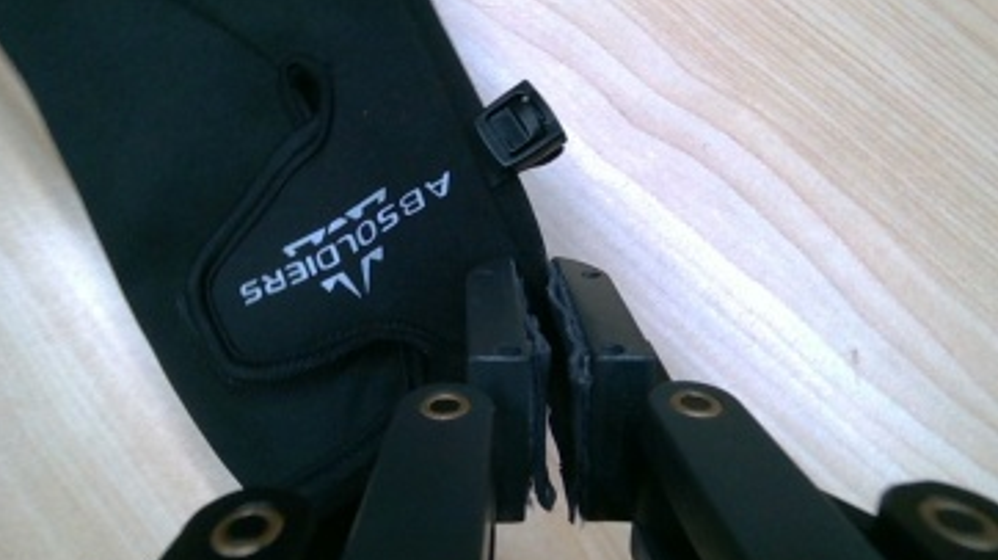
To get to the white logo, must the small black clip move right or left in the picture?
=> left
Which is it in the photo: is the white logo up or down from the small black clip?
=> down
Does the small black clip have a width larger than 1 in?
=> no
